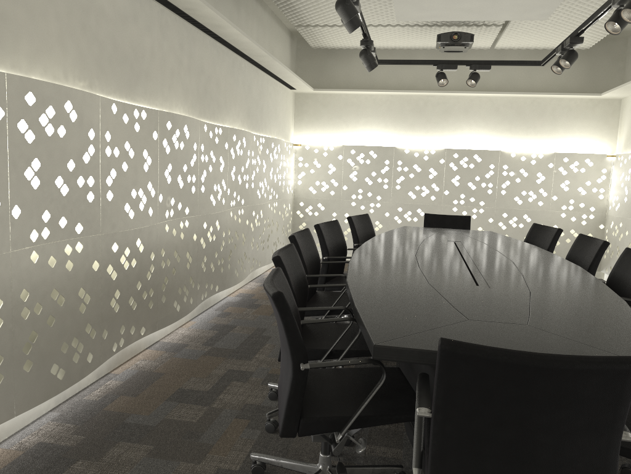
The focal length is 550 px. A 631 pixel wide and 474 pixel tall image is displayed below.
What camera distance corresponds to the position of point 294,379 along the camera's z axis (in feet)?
5.31

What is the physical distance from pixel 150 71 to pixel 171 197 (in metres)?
0.75

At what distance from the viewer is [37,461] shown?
2020 mm

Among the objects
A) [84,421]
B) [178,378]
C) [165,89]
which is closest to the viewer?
[84,421]

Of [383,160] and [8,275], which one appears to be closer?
[8,275]

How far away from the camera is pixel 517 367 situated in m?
1.15

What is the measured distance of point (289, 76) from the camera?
551 centimetres

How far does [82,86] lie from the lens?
2.52m

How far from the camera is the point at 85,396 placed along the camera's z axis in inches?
102

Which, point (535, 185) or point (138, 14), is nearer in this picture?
point (138, 14)

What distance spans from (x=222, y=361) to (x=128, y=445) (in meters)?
0.98

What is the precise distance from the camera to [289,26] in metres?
6.07

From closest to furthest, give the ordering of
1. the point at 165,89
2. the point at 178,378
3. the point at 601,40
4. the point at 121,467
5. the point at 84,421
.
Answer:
the point at 121,467
the point at 84,421
the point at 178,378
the point at 165,89
the point at 601,40

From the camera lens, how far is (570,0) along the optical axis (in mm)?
4240

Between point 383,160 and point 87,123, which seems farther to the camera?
point 383,160

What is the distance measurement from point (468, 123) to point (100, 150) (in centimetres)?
480

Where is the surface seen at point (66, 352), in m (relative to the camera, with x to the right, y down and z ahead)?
(-1.10, 0.51, 2.41)

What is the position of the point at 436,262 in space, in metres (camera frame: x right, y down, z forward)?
(0.63, 0.13, 2.86)

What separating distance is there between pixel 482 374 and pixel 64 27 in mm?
2219

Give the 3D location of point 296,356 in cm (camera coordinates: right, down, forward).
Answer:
(-6, 35, 161)

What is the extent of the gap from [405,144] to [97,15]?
4464 mm

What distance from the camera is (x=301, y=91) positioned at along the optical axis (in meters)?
6.48

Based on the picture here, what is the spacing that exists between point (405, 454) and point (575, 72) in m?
5.39
